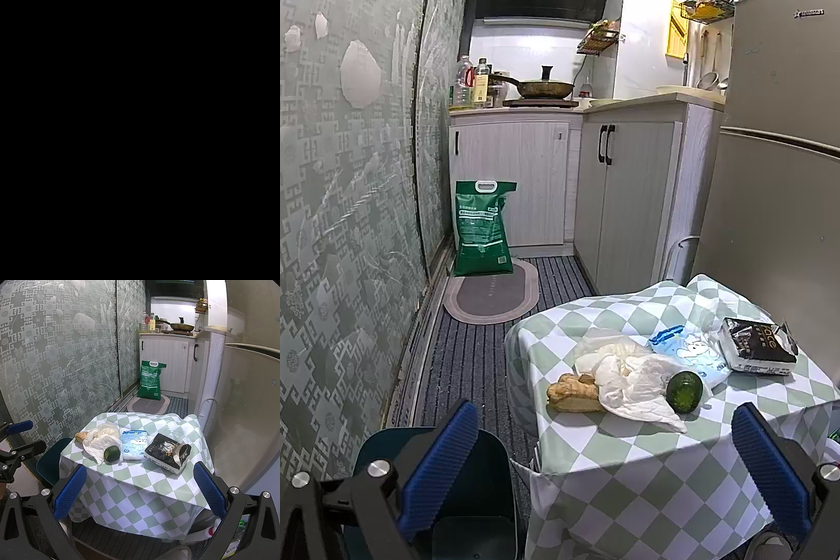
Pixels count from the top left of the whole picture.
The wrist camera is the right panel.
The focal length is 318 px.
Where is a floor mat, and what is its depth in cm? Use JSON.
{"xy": [492, 297], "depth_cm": 117.8}
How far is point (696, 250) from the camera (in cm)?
68.2
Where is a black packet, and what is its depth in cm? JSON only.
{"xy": [757, 344], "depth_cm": 27.2}
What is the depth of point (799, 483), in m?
0.062
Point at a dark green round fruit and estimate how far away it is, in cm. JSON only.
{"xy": [684, 392], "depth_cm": 22.9}
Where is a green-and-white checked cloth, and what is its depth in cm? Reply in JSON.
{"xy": [657, 468], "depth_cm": 19.7}
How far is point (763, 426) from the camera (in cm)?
8.8
